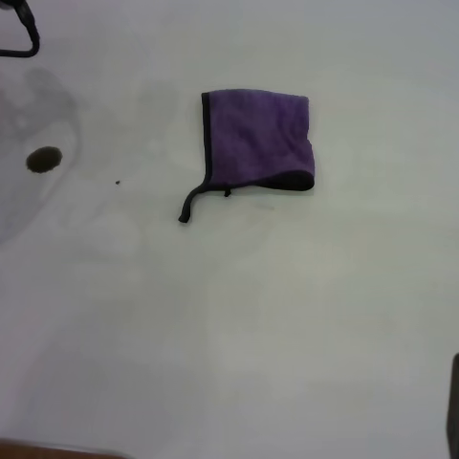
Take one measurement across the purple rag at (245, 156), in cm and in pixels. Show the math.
True span ≈ 10.7 cm
Endpoints: (205, 156), (313, 156)
Span in pixels = 313 − 205 = 108 px
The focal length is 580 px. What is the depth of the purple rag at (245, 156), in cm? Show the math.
Depth = focal length × true span / span in pixels = 580 × 10.7 / 108 = 57.5 cm
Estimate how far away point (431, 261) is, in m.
0.532
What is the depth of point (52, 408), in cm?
45.6
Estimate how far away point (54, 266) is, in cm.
51.7
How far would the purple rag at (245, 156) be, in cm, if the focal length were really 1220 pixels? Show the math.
Depth = focal length × true span / span in pixels = 1220 × 10.7 / 108 = 120.9 cm
